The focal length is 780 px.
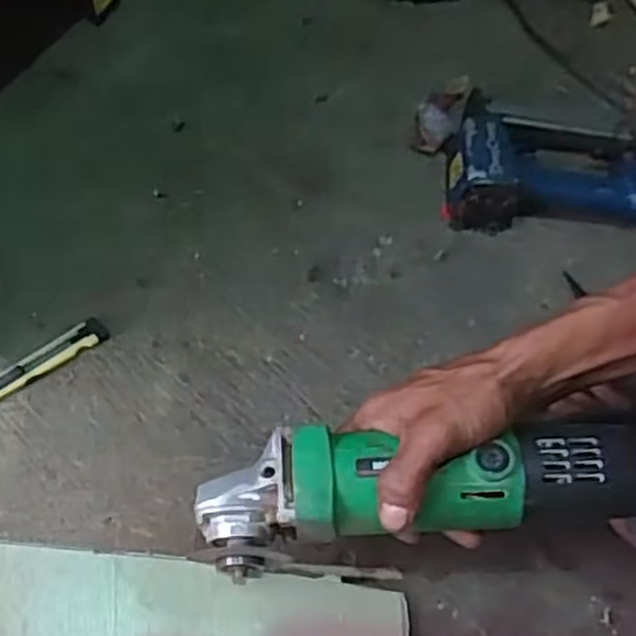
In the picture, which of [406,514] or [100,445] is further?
[100,445]

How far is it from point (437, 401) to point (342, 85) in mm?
442

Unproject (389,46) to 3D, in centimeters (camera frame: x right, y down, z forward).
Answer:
(6.3, -26.5, 85.0)

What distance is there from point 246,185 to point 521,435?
36.2 cm

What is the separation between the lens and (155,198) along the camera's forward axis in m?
0.698

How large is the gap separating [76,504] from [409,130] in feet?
1.554

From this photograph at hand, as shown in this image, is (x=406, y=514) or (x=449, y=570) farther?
(x=449, y=570)

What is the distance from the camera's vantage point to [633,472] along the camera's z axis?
1.550ft

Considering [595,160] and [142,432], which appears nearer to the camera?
[142,432]

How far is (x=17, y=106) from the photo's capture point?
0.704 metres

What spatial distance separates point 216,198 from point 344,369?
7.73 inches

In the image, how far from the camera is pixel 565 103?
833 mm

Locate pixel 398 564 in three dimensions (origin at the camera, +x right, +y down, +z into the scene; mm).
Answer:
(56, 175, 557)

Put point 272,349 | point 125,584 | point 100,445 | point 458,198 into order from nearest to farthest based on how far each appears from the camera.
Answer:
point 125,584 < point 100,445 < point 272,349 < point 458,198

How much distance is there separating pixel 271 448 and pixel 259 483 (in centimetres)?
2.4

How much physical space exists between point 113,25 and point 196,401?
411 millimetres

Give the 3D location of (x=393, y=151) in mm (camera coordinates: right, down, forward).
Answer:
(64, -151, 782)

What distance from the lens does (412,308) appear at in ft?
2.280

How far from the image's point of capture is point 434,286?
27.95 inches

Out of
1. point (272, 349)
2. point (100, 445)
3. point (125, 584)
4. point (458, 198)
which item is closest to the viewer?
point (125, 584)

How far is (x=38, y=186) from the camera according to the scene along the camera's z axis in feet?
2.187

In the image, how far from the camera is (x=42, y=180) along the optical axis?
26.39 inches

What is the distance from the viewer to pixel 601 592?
1.937 feet
